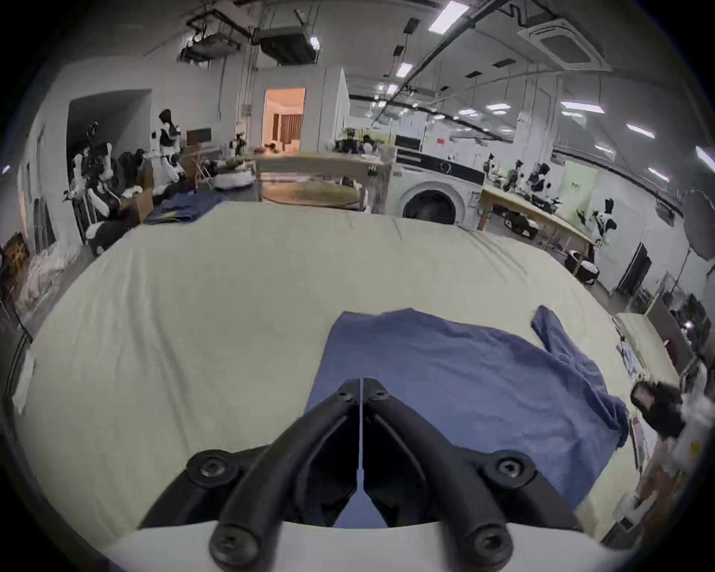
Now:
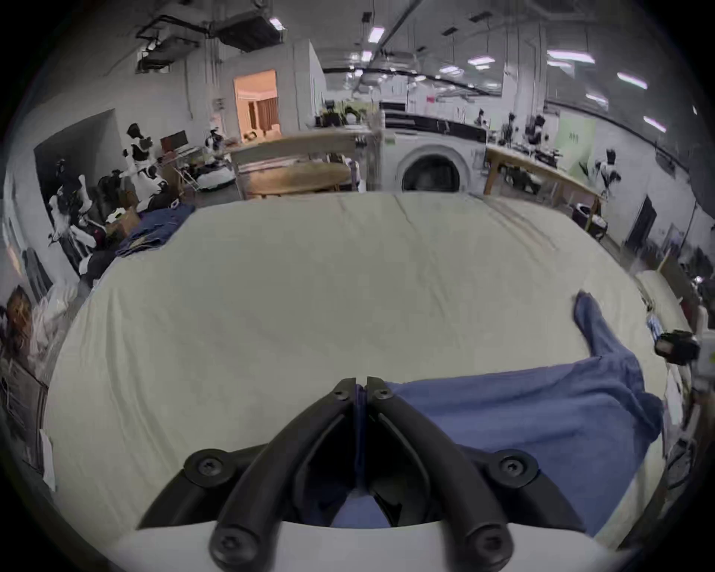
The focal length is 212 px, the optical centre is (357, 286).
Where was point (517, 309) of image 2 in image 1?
[480, 311]
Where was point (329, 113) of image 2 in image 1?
[349, 139]
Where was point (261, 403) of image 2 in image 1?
[270, 340]
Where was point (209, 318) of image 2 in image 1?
[234, 281]
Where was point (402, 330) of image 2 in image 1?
[384, 308]
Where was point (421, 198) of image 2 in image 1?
[416, 224]
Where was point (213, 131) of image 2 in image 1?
[239, 135]
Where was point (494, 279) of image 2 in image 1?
[464, 289]
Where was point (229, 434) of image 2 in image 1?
[239, 360]
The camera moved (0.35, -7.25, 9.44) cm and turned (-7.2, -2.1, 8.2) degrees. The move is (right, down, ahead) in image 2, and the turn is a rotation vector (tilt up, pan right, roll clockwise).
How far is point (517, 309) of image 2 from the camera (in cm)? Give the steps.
In image 1: (480, 311)
Lens distortion: too large to triangulate
Depth: about 28.7 cm
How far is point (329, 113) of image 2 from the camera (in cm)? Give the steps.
In image 1: (349, 139)
Lens distortion: too large to triangulate
Depth: about 174.0 cm
